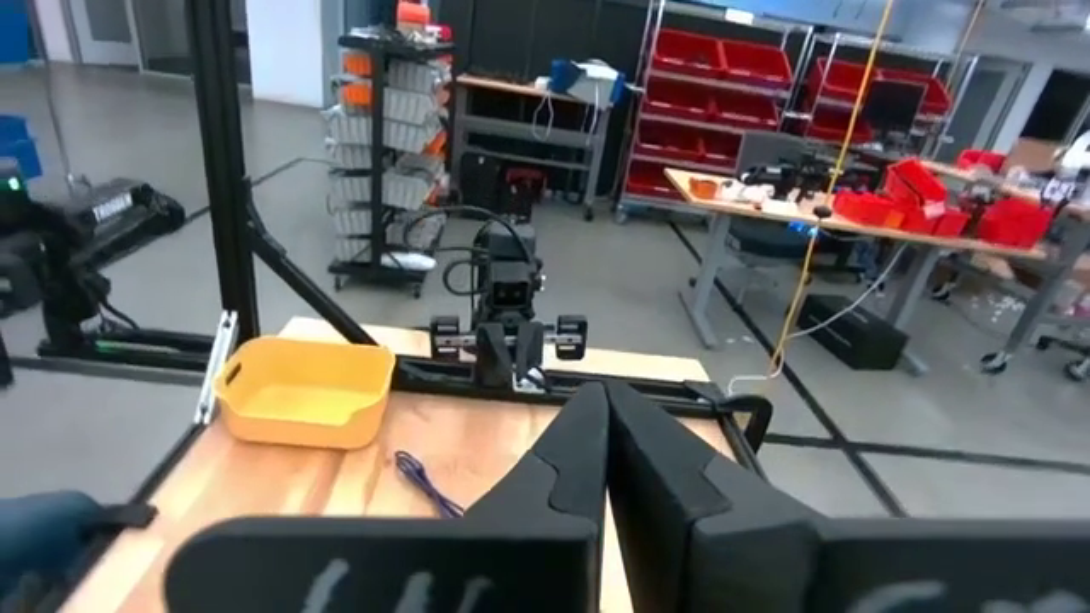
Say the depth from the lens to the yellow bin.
approximately 745 mm
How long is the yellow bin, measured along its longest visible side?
approximately 205 mm
